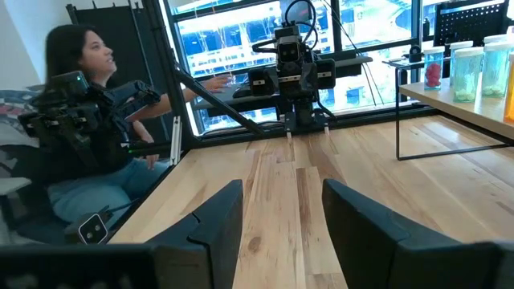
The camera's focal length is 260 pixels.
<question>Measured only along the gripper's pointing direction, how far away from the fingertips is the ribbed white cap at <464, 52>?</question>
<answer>That'd be 23.4 centimetres.</answer>
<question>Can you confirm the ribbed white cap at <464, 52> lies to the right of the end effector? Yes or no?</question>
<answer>Yes.</answer>
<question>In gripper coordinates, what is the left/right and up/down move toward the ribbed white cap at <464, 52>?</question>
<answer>It's 23.1 centimetres to the right and 5.1 centimetres up.</answer>
